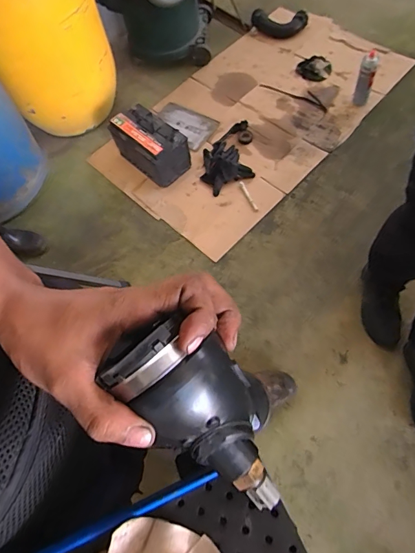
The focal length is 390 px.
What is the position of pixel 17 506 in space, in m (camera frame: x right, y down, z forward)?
(-0.131, 0.159, 0.269)

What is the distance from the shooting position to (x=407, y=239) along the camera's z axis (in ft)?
2.917

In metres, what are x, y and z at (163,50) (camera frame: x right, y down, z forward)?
(-0.204, -1.041, 1.799)

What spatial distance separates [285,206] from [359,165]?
0.382 metres

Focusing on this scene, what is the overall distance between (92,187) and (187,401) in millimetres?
1526

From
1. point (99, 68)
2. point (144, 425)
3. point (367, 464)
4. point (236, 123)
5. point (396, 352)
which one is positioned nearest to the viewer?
point (144, 425)

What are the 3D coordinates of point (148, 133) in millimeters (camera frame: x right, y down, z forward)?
(-226, -547, 1491)

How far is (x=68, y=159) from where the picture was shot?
5.781 feet

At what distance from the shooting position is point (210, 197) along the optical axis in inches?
61.78

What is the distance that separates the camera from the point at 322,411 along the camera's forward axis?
121.3 centimetres

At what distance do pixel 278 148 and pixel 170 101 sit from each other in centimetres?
58.7

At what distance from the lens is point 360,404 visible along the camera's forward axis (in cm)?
122.6

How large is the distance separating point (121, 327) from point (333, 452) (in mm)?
1115

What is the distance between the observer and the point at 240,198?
1.558 metres

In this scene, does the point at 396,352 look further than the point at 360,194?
No

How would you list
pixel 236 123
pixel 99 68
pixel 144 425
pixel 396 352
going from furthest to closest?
pixel 236 123 → pixel 99 68 → pixel 396 352 → pixel 144 425

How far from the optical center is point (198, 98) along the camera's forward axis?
5.987ft

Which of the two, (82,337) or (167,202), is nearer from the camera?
(82,337)

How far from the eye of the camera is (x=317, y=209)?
1.521 m

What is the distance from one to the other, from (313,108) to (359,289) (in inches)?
35.01

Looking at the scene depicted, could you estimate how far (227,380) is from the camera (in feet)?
0.852

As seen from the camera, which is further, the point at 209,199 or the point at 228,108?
the point at 228,108

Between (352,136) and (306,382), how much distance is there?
1.059 m
